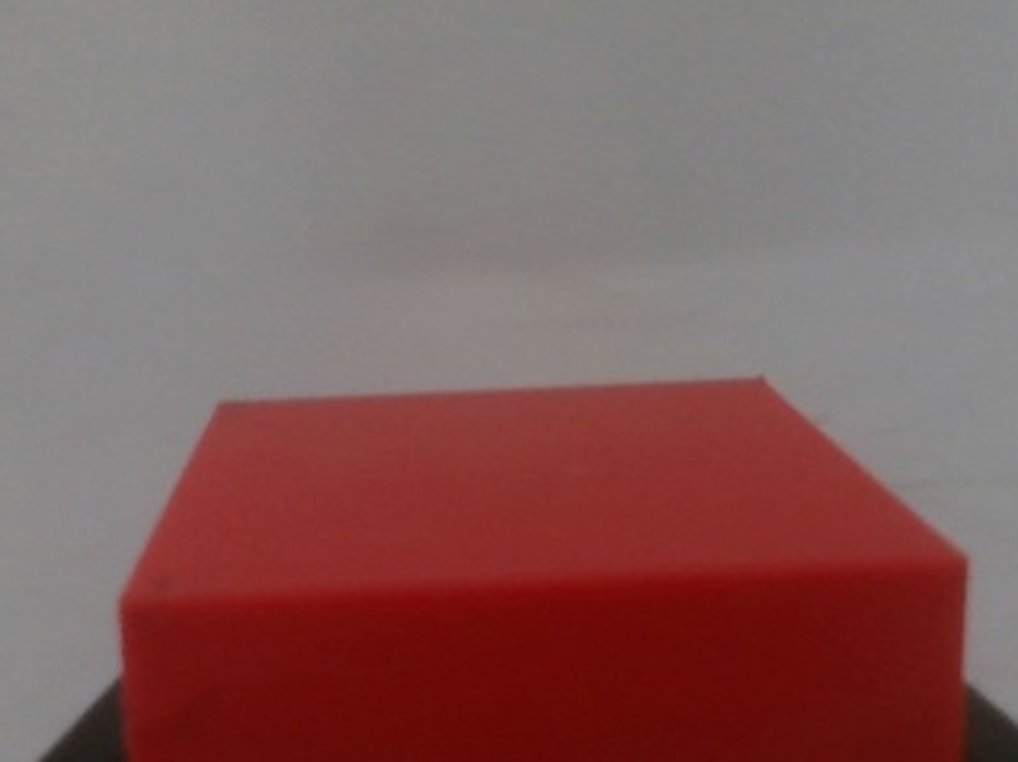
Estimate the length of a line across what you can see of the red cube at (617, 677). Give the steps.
True span ≈ 5.6 cm
Endpoints: (126, 677), (961, 677)
Apparent span = 961 − 126 = 835 px
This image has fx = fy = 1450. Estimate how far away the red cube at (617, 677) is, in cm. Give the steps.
Depth = focal length × true span / apparent span = 1450 × 5.6 / 835 = 9.7 cm
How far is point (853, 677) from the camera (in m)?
0.10
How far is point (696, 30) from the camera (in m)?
0.18
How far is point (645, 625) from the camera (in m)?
0.10
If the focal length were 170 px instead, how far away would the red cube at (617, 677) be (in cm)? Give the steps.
Depth = focal length × true span / apparent span = 170 × 5.6 / 835 = 1.1 cm
